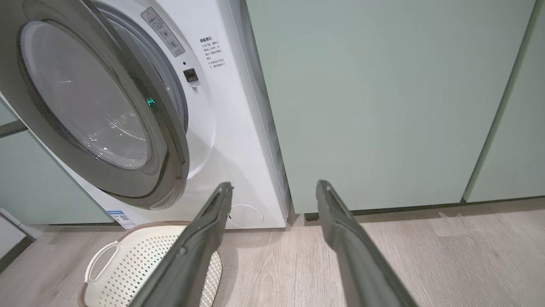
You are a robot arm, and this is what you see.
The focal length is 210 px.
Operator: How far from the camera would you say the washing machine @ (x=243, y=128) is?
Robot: About 42.2 cm
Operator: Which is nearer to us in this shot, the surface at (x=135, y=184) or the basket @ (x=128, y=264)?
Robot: The surface at (x=135, y=184)
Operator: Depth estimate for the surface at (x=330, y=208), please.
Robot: About 8.4 cm
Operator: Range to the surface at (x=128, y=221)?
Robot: About 69.9 cm
